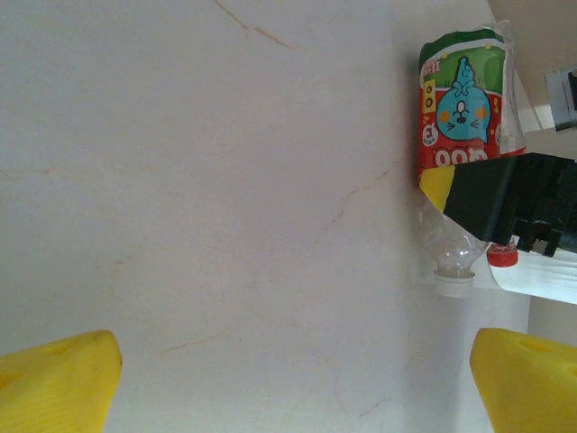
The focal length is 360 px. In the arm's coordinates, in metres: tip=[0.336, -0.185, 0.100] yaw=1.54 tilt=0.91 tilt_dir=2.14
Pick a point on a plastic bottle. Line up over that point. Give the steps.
Plastic bottle: at (463, 99)
Where the gripper would land: (154, 302)
Error right in the image ≈ 0.197 m
Error up in the image ≈ 0.120 m
Image right, in the arm's axes = (cos(yaw), sin(yaw)) = (cos(1.54), sin(1.54)) = (0.031, 1.000)
Image up, in the arm's axes = (-sin(yaw), cos(yaw)) = (-1.000, 0.031)
Move = error right × image right + error up × image up = 0.197 × (0.031, 1.000) + 0.120 × (-1.000, 0.031) = (-0.114, 0.201) m
New position = tip + move = (0.336, -0.185) + (-0.114, 0.201) = (0.222, 0.016) m
Length of the move = √((-0.114)² + 0.201²) = 0.231 m
Already lined up (within 0.02 m)? 0.231 ≥ 0.02, so no
